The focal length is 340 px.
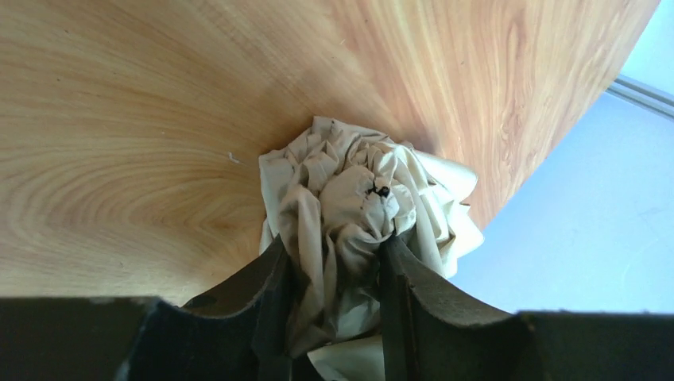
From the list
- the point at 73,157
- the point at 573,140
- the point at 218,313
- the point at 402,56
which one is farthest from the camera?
the point at 573,140

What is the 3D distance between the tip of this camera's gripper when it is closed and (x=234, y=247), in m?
0.048

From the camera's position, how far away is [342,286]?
119 mm

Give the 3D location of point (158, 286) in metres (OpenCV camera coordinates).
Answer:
(-0.074, 0.037, 0.136)

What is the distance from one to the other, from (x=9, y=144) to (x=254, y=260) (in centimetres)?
6.3

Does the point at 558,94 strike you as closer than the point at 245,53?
No

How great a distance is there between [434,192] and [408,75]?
59 mm

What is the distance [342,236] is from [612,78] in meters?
0.772

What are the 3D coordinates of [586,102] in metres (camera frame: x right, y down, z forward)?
(0.441, -0.165, 0.614)

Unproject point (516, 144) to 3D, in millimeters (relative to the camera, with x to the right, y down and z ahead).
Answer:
(213, -62, 421)

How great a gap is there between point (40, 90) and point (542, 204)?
31.52 inches

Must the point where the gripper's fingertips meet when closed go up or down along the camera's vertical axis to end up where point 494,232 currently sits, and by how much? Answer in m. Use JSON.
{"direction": "down", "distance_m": 0.064}

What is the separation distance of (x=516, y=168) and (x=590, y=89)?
0.185 meters

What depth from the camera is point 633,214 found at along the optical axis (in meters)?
0.650

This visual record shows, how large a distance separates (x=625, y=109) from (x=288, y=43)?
2.826ft

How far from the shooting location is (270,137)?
0.421 ft

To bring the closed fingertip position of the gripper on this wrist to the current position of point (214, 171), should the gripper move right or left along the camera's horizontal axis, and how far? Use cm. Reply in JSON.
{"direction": "left", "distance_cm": 4.3}

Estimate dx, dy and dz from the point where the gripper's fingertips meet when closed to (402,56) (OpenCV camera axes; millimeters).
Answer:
(28, -79, 4)

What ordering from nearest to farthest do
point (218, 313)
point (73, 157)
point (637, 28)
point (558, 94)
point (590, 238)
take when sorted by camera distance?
1. point (218, 313)
2. point (73, 157)
3. point (558, 94)
4. point (637, 28)
5. point (590, 238)

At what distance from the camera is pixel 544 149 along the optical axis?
1.954ft

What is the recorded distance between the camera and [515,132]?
38.2 centimetres

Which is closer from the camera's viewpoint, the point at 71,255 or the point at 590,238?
the point at 71,255

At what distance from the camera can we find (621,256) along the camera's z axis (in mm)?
638

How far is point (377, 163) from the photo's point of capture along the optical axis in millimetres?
133

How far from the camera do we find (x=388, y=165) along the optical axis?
13.7 cm

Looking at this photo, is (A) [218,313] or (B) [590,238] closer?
(A) [218,313]

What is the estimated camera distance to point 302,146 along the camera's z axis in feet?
0.440
